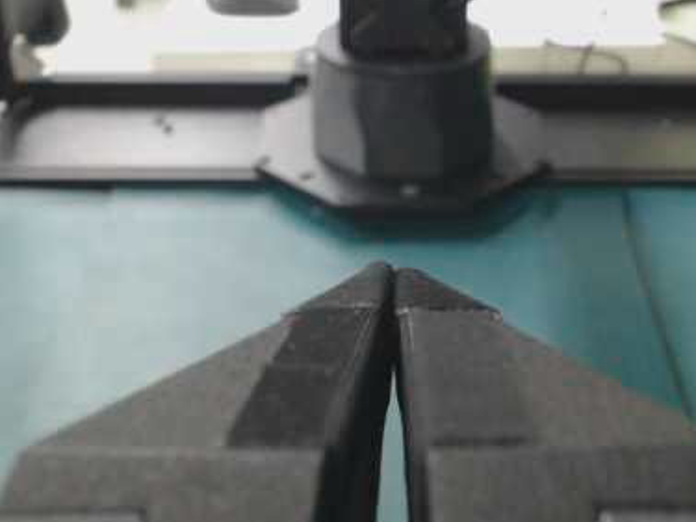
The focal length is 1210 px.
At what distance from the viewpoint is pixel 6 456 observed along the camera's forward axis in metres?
0.574

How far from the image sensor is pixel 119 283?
70.3 cm

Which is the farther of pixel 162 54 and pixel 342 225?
pixel 162 54

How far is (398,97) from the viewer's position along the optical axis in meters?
0.727

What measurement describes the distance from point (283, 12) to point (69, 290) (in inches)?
27.98

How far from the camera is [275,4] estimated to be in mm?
1347

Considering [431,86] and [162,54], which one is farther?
[162,54]

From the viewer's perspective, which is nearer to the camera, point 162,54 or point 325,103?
point 325,103

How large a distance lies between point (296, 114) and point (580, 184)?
0.205 meters

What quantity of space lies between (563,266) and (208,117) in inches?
12.42

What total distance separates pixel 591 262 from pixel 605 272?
1.2cm

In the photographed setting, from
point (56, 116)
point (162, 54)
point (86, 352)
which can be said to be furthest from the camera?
point (162, 54)

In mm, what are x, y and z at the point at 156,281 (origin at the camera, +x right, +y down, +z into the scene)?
(-110, 12, 704)

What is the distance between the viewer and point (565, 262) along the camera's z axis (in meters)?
0.727

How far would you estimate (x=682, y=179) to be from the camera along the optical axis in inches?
32.34

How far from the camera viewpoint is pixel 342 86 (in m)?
0.737

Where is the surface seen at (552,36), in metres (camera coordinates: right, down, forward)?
(0.221, -0.244, 1.297)

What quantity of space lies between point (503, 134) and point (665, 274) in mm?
174

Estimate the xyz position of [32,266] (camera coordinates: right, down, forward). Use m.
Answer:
(-0.184, 0.003, 0.716)

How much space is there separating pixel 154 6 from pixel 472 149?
7.511 ft

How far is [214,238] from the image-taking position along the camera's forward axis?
747 millimetres

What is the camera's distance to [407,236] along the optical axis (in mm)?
750

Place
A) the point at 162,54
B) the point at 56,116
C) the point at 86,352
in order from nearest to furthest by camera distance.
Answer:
the point at 86,352, the point at 56,116, the point at 162,54
